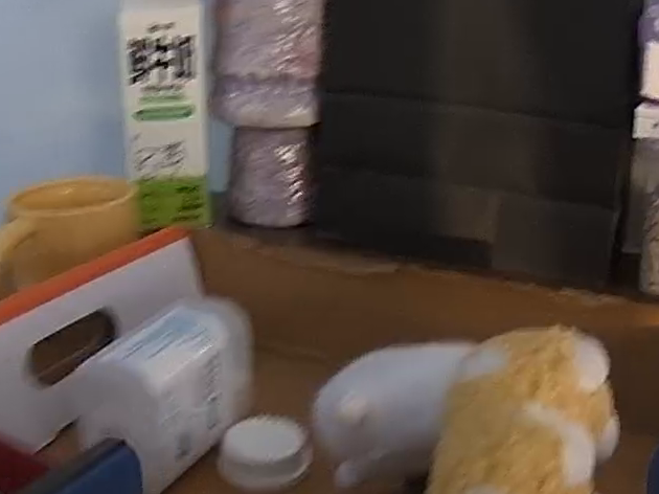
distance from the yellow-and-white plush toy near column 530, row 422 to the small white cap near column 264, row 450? ~5.6 inches
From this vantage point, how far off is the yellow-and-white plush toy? ~9.7 inches
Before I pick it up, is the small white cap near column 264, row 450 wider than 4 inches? No
